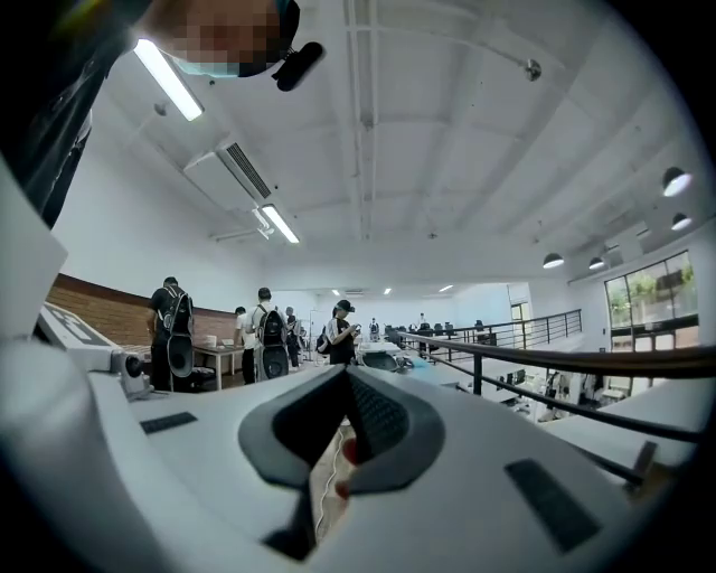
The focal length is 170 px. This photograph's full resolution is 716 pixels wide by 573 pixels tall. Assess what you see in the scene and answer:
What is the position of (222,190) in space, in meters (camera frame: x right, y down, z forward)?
(-1.493, -1.117, 1.547)

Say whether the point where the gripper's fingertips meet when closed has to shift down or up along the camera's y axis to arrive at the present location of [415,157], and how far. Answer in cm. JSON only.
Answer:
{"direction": "up", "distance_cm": 196.7}

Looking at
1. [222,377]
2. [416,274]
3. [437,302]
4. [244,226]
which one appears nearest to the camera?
[222,377]

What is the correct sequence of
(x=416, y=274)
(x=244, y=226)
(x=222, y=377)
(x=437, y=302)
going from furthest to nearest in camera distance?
(x=437, y=302) → (x=416, y=274) → (x=244, y=226) → (x=222, y=377)

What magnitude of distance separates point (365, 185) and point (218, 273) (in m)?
3.052

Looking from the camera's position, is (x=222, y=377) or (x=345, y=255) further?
(x=345, y=255)

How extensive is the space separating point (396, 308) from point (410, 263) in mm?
1788

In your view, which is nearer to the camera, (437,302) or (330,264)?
(330,264)

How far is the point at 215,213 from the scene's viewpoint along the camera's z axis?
243.8cm

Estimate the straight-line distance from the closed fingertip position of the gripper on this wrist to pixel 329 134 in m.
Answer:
2.511

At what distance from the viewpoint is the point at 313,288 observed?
12.982 feet

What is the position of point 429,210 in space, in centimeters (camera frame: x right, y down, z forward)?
(166.8, -158.1, 319.6)

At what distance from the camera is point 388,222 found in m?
3.583

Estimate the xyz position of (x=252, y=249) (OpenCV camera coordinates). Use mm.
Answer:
(-2317, -883, 3661)

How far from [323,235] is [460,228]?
3.440 m

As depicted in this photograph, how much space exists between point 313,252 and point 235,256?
70.12 inches

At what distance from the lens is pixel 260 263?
3.966 metres

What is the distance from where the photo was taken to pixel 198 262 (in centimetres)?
226.0

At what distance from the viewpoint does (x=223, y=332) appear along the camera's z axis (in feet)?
9.105

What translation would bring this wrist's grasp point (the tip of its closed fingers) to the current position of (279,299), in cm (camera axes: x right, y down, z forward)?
(-208.3, 34.2, 468.4)

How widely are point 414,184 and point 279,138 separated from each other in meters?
2.216

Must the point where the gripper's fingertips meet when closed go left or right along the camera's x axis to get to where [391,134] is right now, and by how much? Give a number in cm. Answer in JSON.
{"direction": "right", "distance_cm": 54.8}

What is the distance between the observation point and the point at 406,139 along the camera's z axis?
179.7 centimetres

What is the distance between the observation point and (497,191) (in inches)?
96.69

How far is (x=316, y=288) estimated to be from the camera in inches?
155.67

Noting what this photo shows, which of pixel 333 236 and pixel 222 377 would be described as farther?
pixel 333 236

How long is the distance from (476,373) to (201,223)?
4.079m
